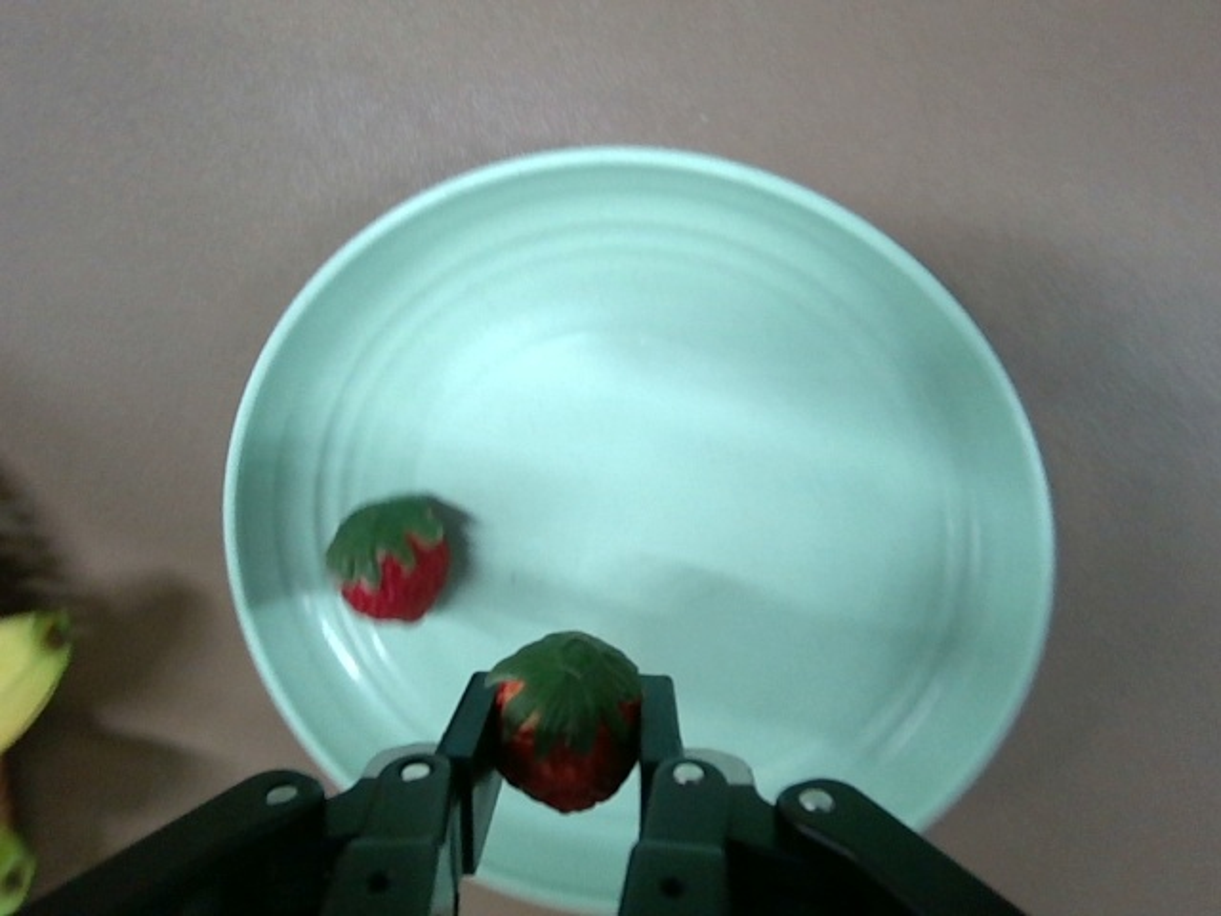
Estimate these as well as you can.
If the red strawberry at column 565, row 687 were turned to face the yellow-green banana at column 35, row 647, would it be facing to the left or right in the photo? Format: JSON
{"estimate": "left"}
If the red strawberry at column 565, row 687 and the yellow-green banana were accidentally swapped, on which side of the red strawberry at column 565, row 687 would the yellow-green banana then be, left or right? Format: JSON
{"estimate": "right"}
